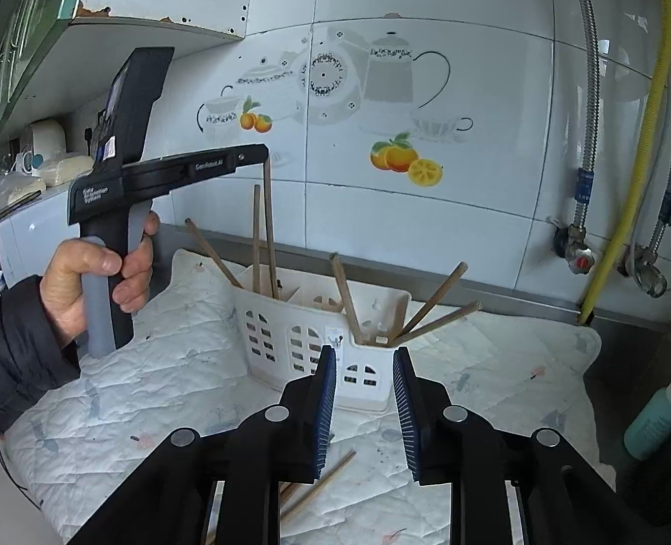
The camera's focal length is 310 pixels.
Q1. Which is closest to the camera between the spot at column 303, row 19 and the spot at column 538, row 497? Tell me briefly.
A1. The spot at column 538, row 497, I think.

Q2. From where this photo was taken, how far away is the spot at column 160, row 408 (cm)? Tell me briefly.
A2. Estimated at 33.3 cm.

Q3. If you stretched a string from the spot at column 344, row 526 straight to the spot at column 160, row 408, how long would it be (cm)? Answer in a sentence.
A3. It comes to 26.8 cm.

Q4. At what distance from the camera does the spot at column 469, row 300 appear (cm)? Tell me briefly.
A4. Estimated at 41.3 cm.

